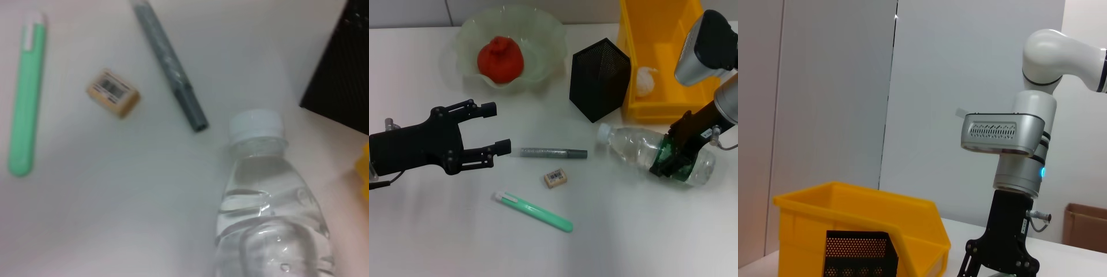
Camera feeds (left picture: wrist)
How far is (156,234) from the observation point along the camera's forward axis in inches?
8.70

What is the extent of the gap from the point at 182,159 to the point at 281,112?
0.075m

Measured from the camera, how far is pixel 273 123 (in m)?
0.203

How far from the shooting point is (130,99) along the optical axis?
24.3cm

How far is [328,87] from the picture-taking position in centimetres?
20.7

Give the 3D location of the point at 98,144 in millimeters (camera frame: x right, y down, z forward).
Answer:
(-63, 3, 246)

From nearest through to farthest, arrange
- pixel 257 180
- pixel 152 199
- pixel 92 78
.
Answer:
pixel 257 180 → pixel 152 199 → pixel 92 78

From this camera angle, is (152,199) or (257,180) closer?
(257,180)

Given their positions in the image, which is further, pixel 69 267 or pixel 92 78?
pixel 92 78

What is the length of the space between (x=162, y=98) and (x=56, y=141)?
0.081 m

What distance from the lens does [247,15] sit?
0.273m

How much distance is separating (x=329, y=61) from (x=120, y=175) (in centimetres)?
14.6

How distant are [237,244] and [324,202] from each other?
7.0cm

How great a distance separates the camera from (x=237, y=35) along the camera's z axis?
267 millimetres

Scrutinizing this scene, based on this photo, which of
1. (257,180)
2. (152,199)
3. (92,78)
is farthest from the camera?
(92,78)

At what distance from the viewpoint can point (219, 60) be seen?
26.1 centimetres

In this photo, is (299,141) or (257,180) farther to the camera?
(299,141)

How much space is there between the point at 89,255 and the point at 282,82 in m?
0.174

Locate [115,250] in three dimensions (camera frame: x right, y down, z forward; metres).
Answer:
(-0.046, 0.069, 0.220)

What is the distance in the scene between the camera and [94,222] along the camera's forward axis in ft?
0.745

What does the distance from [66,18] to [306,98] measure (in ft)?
0.650

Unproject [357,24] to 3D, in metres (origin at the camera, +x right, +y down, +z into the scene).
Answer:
(0.075, -0.051, 0.157)

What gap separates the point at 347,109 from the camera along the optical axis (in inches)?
8.54
